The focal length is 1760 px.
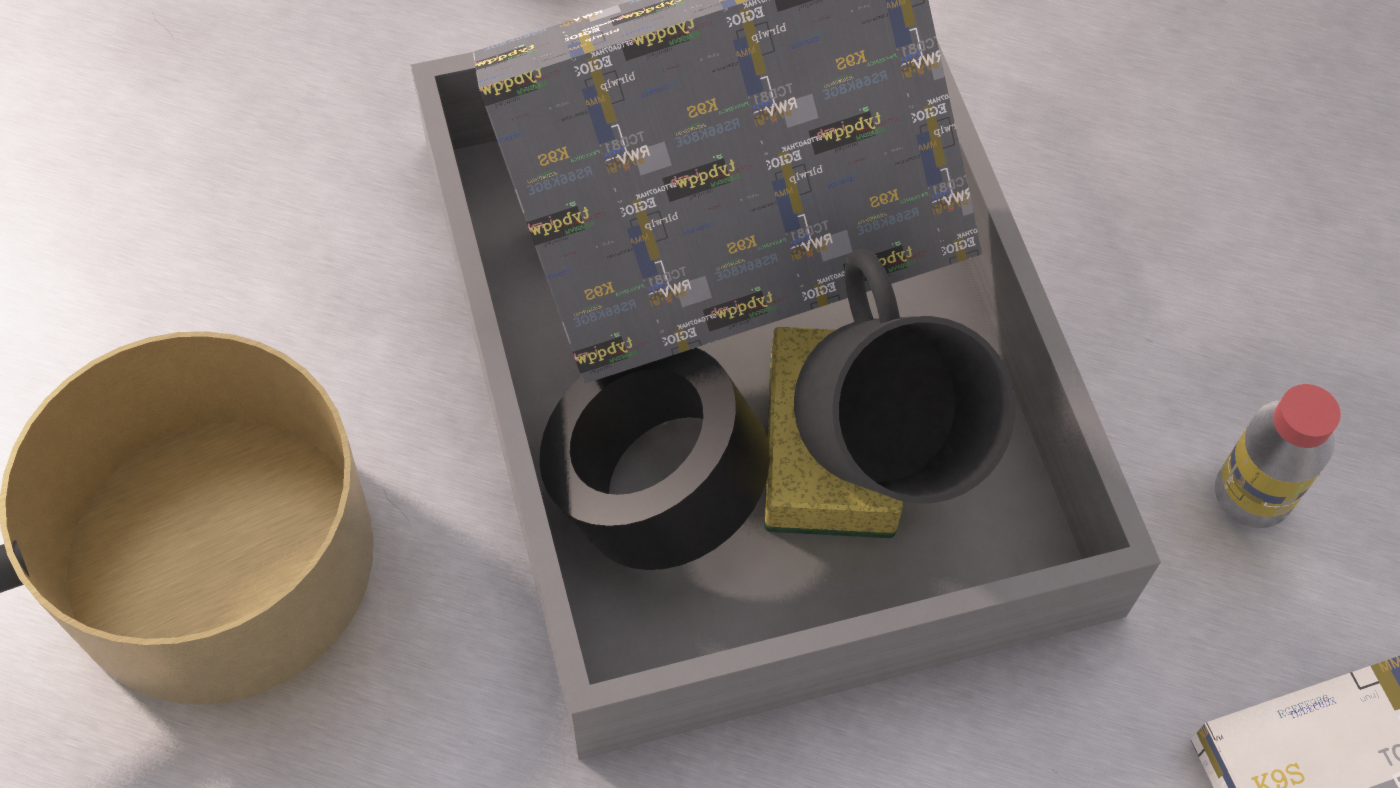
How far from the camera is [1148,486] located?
97.8cm

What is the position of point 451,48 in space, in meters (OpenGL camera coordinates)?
(-0.157, 0.218, -1.115)

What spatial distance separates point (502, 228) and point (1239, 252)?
0.439m

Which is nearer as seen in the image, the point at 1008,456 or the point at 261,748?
the point at 261,748

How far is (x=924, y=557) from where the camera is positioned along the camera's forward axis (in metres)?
0.952

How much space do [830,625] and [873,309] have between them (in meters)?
0.237

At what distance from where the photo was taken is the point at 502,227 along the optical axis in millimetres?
1048

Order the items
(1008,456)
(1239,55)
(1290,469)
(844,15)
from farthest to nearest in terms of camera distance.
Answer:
1. (1239,55)
2. (1008,456)
3. (1290,469)
4. (844,15)

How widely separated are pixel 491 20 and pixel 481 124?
0.331ft

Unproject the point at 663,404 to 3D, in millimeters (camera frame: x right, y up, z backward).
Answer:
(-20, -6, -957)

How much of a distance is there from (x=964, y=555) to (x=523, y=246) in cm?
31.5

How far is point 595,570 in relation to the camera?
94.5 centimetres

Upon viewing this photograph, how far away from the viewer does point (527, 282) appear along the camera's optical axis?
1031 mm

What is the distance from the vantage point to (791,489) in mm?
930

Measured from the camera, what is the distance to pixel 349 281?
103.2 centimetres

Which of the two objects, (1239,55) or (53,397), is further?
(1239,55)

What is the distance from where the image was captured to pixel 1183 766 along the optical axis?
903 mm
